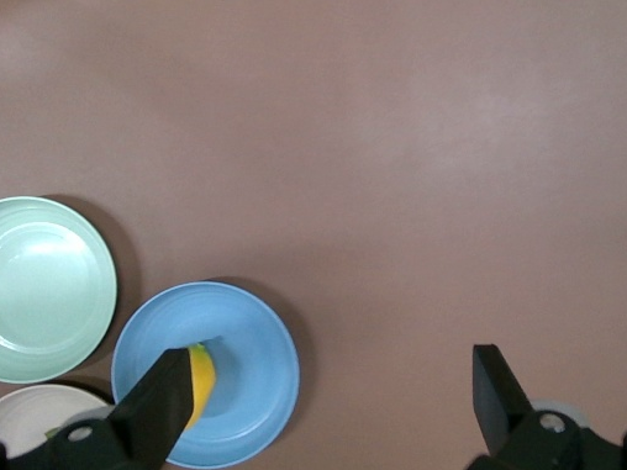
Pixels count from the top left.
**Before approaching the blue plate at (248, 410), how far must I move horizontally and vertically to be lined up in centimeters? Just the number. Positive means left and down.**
(11.4, 23.3)

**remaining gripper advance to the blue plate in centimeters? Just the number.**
33.0

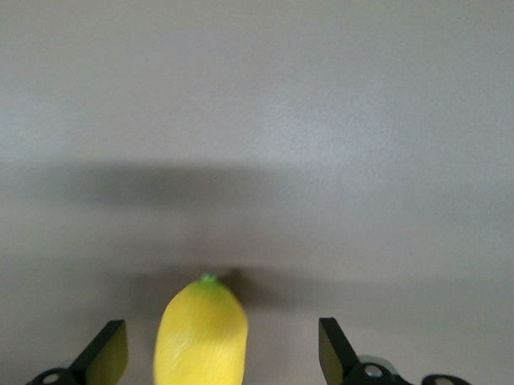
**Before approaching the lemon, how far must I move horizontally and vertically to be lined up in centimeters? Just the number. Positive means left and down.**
(1.6, 3.5)

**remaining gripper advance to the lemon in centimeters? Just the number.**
2.0

